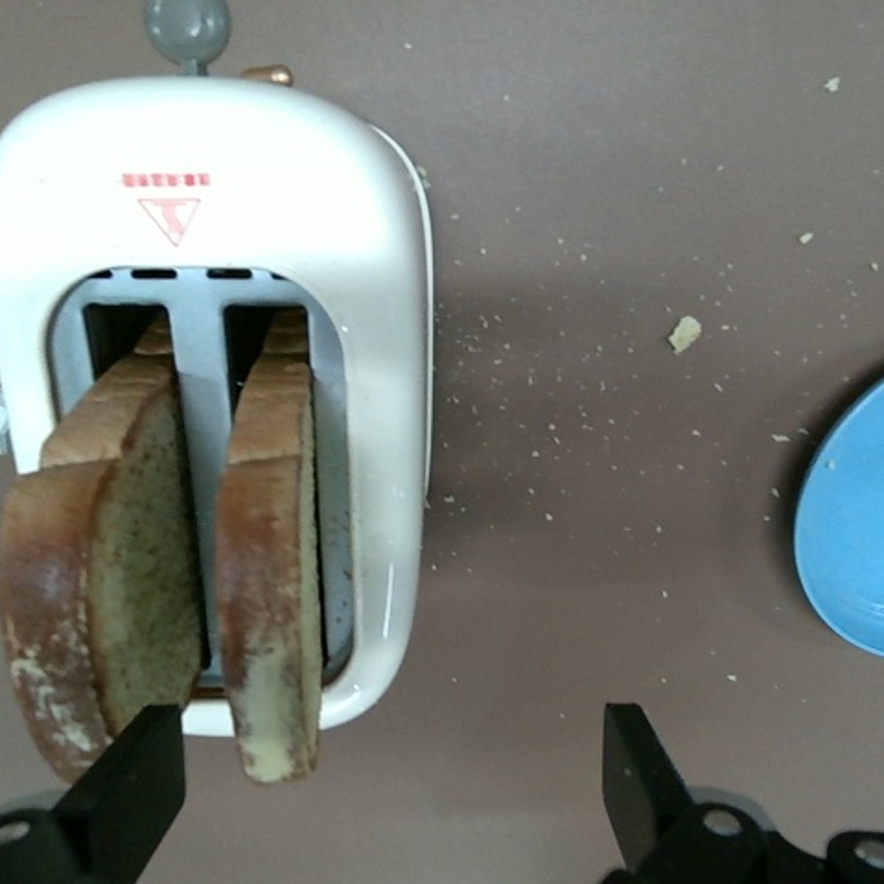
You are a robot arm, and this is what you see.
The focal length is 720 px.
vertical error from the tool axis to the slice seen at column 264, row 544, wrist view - 4 cm up.
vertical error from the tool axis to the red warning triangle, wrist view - 12 cm up.
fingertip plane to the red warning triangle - 4 cm.
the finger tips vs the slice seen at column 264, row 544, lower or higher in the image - Lower.
